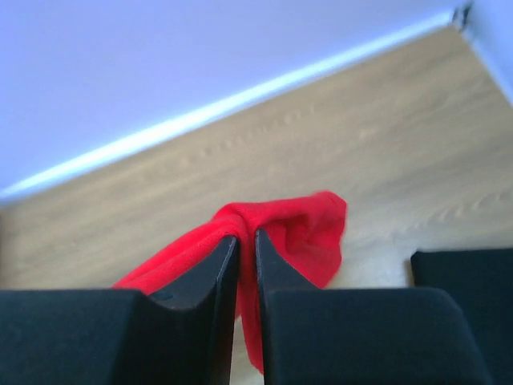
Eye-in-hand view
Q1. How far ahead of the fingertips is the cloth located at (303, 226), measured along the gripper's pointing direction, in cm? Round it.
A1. about 2 cm

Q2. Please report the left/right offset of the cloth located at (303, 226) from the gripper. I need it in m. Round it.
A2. 0.03 m to the right

